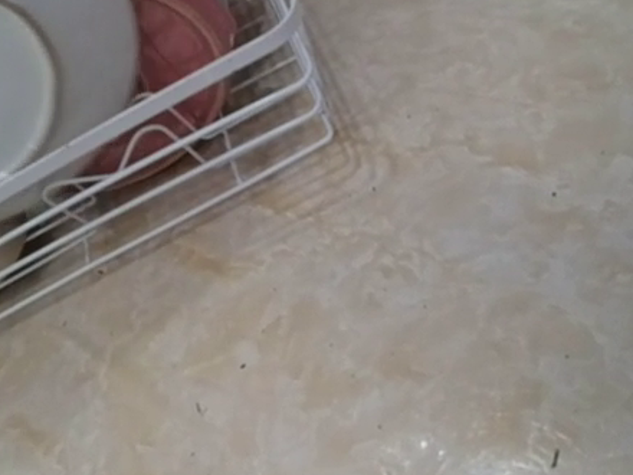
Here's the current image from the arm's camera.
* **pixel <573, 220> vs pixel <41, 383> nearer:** pixel <573, 220>
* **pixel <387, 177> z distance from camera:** 42 cm
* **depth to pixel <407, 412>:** 34 cm
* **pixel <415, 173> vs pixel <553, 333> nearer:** pixel <553, 333>
